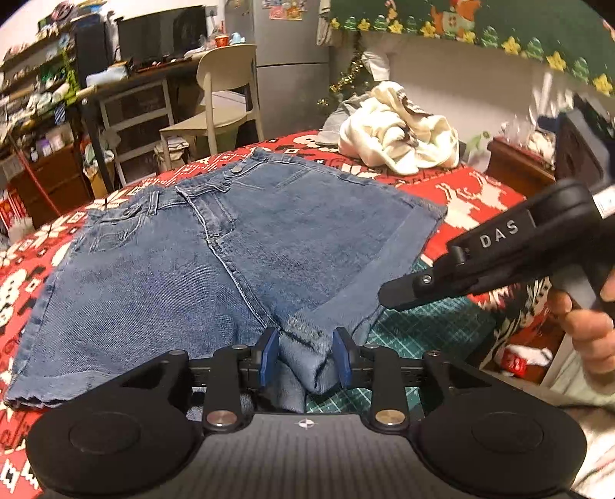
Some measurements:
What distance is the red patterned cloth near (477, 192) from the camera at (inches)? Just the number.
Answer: 15.7
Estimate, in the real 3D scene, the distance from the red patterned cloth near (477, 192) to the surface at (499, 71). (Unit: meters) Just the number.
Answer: 0.925
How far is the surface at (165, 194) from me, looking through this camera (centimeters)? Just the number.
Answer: 36.4
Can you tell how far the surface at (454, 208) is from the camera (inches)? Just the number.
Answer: 14.2
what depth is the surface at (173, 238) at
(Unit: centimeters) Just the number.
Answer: 29.6
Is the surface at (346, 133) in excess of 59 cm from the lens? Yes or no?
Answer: no
